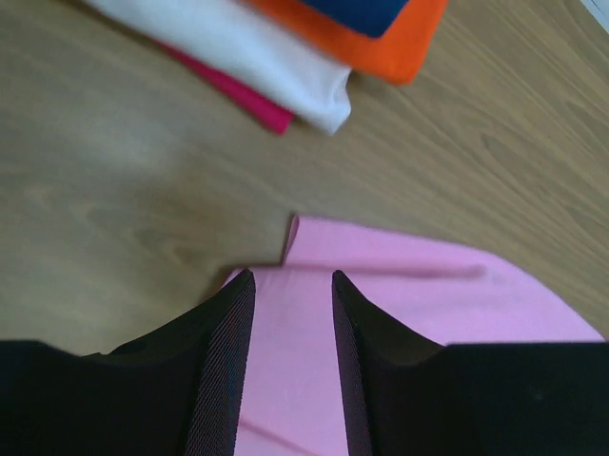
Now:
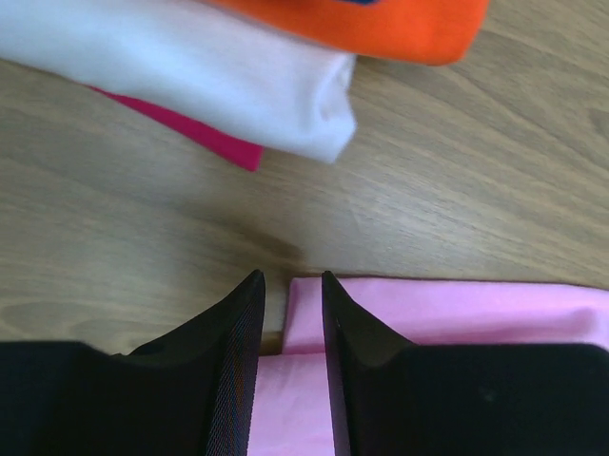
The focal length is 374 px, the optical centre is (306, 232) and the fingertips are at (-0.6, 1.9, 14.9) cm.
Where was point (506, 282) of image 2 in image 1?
[430, 239]
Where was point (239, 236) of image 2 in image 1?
[260, 179]
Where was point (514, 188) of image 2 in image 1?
[437, 176]
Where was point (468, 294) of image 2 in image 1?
[406, 244]
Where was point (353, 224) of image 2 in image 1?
[335, 183]
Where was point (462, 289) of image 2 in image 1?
[403, 239]
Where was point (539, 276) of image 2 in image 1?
[451, 238]
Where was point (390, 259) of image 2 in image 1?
[356, 210]
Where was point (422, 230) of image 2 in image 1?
[379, 195]
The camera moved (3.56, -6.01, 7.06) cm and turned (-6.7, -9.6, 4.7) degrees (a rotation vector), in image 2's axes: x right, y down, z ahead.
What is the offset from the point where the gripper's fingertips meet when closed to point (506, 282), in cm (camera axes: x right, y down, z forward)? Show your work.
Match in image 1: (430, 239)
Lens distortion: small
Corrected for the turn = (430, 239) rotated by (6.7, 9.6, -4.7) degrees = (504, 180)
Shift in y = 180 − 282 = -102 px
Pixels from centre = 180 − 232 = -52 px
Depth = (focal length × move down − pixels from centre × move ahead) ÷ shift = (374 × (-6.01) − (-52) × 7.06) ÷ (-102) = (-2247.74 − (-367.12)) ÷ (-102) = -1880.62 ÷ (-102) = 18.4 cm
Right of the camera = (x − centre x) × depth ÷ focal length = (506 − 306) × 18.4 ÷ 374 = 9.8 cm
Down from the camera = (y − centre y) × depth ÷ focal length = (282 − 232) × 18.4 ÷ 374 = 2.5 cm
From the fingertips = (right, down, depth) − fingertips = (9.8, 2.5, 18.4) − (-0.6, 1.9, 14.9) = (10.4, 0.6, 3.5) cm
Is that point where the fingertips would close? no
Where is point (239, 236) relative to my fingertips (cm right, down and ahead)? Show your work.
Match in image 1: (260, 179)
Lens distortion: small
Corrected for the turn = (260, 179) rotated by (6.7, 9.6, -4.7) degrees = (317, 135)
Shift in y = 135 − 236 = -101 px
Pixels from centre = 135 − 232 = -97 px
Depth = (focal length × move down − pixels from centre × move ahead) ÷ shift = (374 × (-6.01) − (-97) × 7.06) ÷ (-101) = (-2247.74 − (-684.82)) ÷ (-101) = -1562.92 ÷ (-101) = 15.5 cm
Right of the camera = (x − centre x) × depth ÷ focal length = (239 − 306) × 15.5 ÷ 374 = -2.8 cm
Down from the camera = (y − centre y) × depth ÷ focal length = (236 − 232) × 15.5 ÷ 374 = 0.2 cm
From the fingertips = (right, down, depth) − fingertips = (-2.8, 0.2, 15.5) − (-0.6, 1.9, 14.9) = (-2.2, -1.7, 0.6) cm
Is that point where the fingertips would close? no
